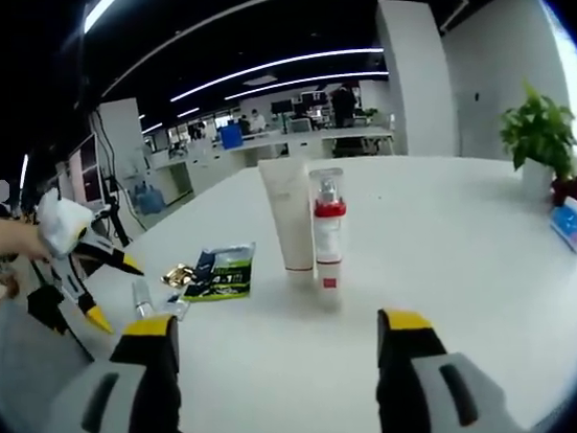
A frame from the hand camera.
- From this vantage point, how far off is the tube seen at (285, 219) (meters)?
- 0.274 m
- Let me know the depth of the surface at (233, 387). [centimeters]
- 17.5 cm
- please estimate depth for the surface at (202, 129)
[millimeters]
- 4773 mm
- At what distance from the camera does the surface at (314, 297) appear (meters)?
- 0.290 m
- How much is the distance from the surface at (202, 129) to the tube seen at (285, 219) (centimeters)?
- 540.3 cm
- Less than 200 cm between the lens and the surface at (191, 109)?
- nope
